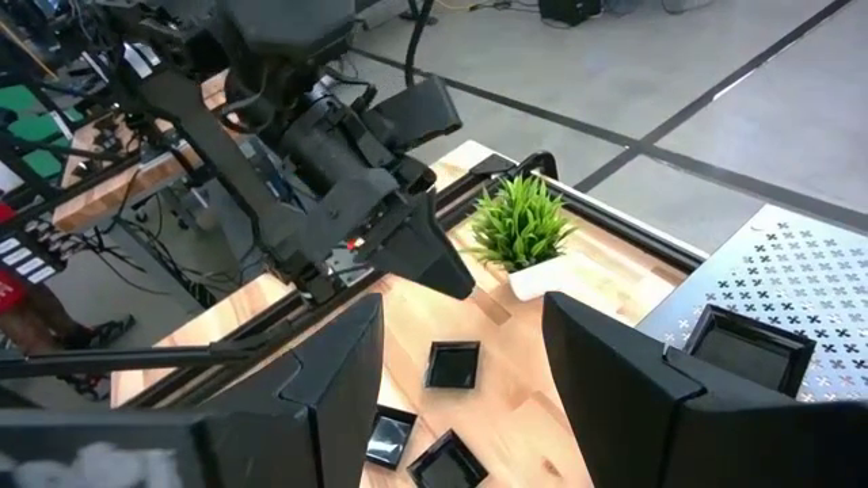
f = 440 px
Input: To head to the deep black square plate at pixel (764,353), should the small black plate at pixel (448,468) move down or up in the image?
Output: up
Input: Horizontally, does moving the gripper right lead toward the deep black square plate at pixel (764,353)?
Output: yes
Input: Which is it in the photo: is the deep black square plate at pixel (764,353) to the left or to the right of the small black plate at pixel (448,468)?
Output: right
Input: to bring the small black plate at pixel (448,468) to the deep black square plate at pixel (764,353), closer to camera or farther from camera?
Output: closer
